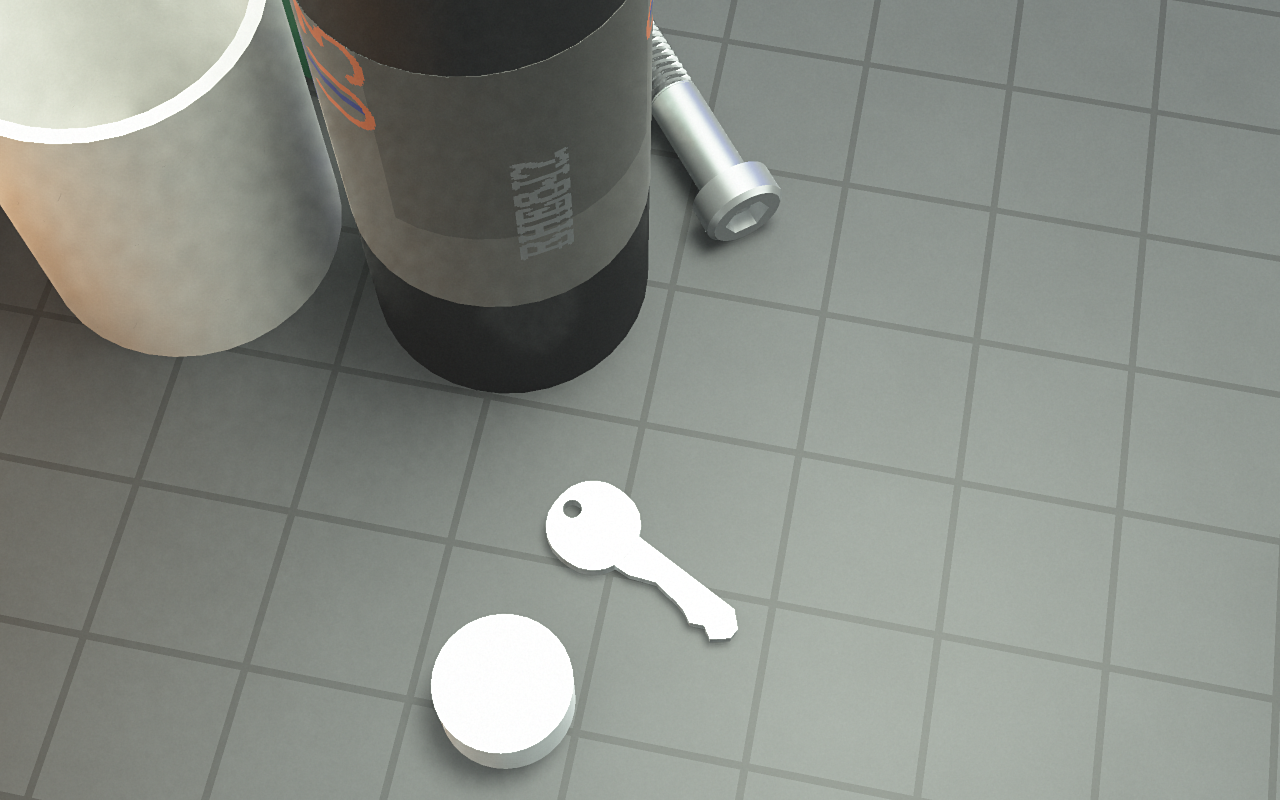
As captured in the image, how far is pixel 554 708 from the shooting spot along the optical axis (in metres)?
0.32

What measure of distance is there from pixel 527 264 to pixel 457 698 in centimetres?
8.3

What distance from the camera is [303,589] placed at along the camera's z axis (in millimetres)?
342

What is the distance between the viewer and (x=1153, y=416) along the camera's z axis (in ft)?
1.18

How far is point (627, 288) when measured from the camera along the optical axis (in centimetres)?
34.8

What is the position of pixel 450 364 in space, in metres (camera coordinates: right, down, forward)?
(-0.040, -0.007, 0.353)

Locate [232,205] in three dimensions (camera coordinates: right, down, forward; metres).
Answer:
(-0.078, -0.037, 0.322)

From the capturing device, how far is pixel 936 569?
1.131ft

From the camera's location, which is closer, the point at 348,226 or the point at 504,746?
the point at 504,746

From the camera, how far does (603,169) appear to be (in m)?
0.30

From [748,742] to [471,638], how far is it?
5.8cm

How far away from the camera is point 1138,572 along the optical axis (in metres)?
0.34

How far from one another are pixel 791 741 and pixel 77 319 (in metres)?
0.18

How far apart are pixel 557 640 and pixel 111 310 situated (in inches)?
4.54

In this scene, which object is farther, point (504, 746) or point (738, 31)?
point (738, 31)

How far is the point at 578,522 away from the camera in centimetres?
34.5

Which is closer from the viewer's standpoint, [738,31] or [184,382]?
[184,382]

